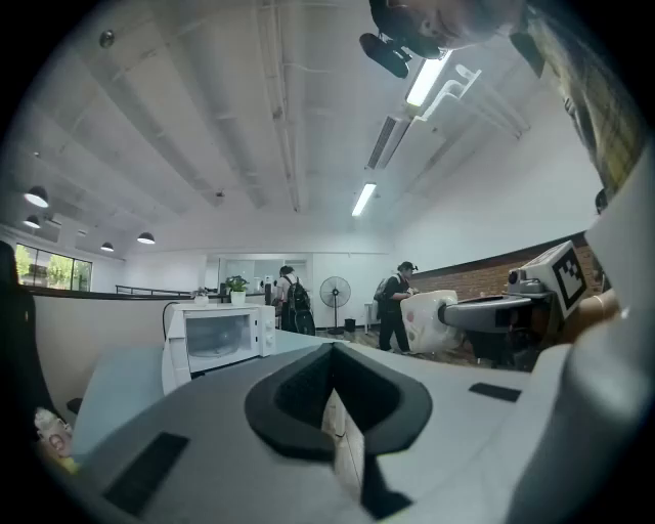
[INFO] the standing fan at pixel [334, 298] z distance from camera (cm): 403.9
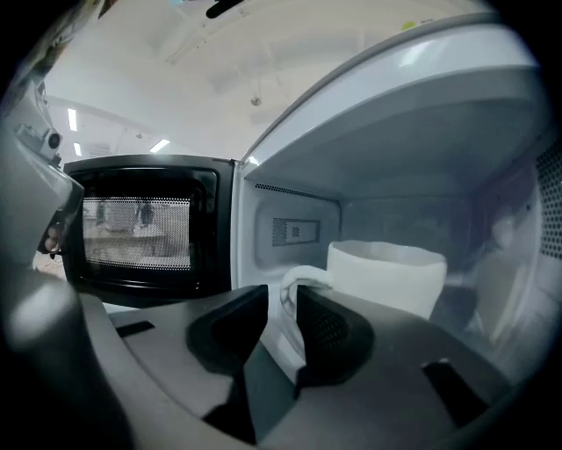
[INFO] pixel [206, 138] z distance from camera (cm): 226.8
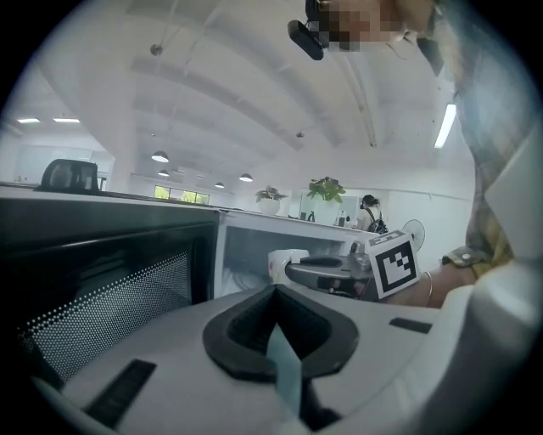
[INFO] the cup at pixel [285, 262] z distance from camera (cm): 22.4
